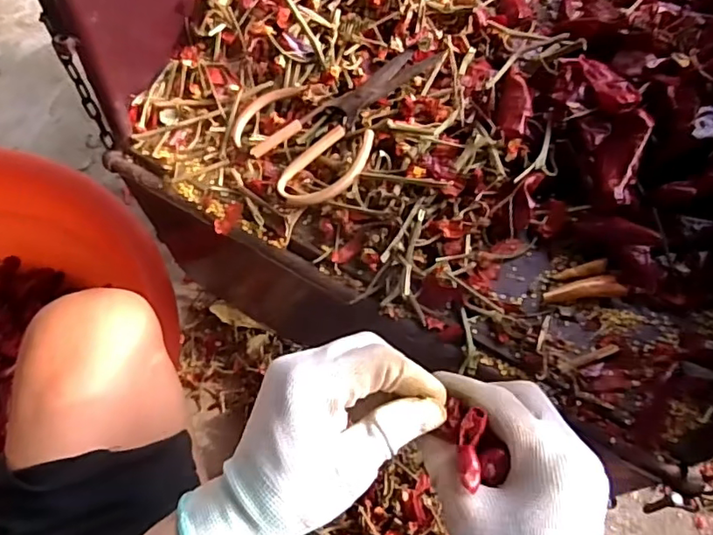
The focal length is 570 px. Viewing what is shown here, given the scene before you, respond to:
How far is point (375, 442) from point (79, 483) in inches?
8.69

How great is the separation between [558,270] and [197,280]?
2.027 ft

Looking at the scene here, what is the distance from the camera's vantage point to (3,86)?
3.656ft

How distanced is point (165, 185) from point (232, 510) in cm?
31.0

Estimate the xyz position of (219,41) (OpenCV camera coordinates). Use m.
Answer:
(-0.129, -0.212, 0.531)

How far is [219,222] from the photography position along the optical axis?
47.7 centimetres

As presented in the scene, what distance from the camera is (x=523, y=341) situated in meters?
0.422

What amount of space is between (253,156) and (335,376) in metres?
0.272

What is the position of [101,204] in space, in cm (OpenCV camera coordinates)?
(-32.2, -7.9, 71.0)

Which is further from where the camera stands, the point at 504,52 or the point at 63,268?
the point at 63,268

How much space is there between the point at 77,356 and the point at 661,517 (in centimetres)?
76.5

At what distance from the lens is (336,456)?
10.97 inches

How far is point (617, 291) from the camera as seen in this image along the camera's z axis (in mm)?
438

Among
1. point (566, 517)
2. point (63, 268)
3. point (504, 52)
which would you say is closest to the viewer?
point (566, 517)

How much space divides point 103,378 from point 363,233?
221 mm

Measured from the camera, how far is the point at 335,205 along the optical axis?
46.2 cm

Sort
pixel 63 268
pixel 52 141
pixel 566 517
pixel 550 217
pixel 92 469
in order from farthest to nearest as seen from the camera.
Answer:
pixel 52 141
pixel 63 268
pixel 550 217
pixel 92 469
pixel 566 517

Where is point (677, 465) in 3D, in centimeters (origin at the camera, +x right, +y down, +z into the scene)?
(21.7, 13.4, 39.5)

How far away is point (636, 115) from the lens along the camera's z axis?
0.463 metres

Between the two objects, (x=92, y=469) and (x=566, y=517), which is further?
(x=92, y=469)

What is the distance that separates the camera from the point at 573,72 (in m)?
0.483

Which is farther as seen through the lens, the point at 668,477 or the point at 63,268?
the point at 63,268

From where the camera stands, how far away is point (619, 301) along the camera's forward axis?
45.1 cm
